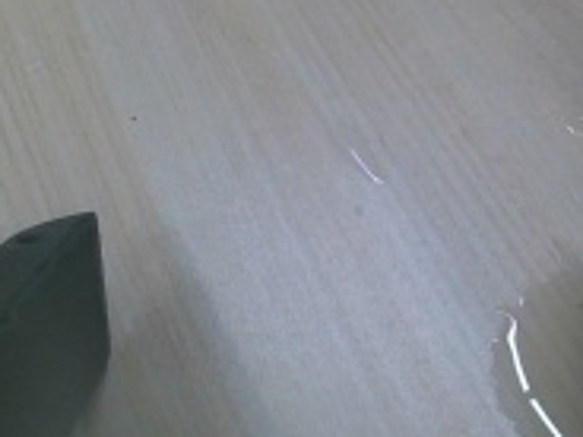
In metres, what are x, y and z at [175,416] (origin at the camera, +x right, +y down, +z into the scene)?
(-0.016, 0.028, 0.099)

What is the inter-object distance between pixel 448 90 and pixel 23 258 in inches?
3.24

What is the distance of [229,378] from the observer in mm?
102

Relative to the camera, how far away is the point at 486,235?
0.367 ft

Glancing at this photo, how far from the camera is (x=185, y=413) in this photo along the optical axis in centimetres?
9.9

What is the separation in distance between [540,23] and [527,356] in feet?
0.22

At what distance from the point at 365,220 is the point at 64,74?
6.4 cm

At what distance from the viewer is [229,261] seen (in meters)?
0.11

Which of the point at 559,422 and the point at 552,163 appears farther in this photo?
the point at 552,163

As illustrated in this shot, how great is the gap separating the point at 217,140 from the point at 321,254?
0.094 ft

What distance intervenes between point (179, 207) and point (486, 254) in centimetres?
5.1

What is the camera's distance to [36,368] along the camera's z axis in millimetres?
71

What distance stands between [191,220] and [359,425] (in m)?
0.04

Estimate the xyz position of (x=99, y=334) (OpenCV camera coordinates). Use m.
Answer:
(-0.027, 0.016, 0.099)

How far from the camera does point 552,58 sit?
0.13 meters

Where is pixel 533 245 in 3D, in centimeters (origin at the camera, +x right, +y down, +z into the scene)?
(3.9, 0.4, 11.1)

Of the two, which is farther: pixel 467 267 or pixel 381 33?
pixel 381 33

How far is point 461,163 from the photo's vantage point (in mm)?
119

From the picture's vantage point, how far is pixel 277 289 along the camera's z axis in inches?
4.26

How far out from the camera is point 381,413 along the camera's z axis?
0.324 feet

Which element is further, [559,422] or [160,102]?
[160,102]
